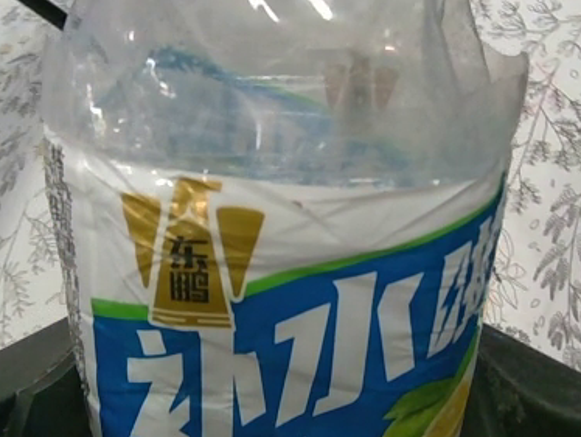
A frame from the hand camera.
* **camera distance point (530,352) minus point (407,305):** 26 mm
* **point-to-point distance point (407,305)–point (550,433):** 21 mm
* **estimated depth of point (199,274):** 66 mm
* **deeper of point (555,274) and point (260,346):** point (555,274)
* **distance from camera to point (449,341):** 73 mm
